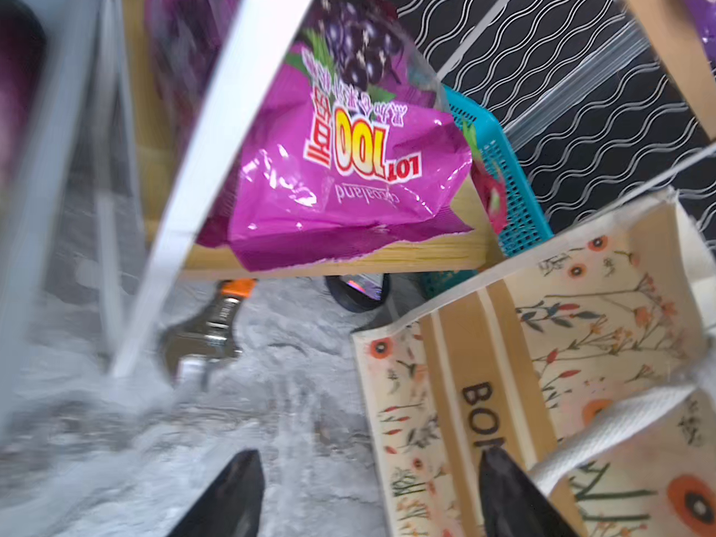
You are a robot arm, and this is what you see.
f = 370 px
Distance from the claw tips to the purple snack packet seen at (351, 168) is estimated at 11 centimetres.
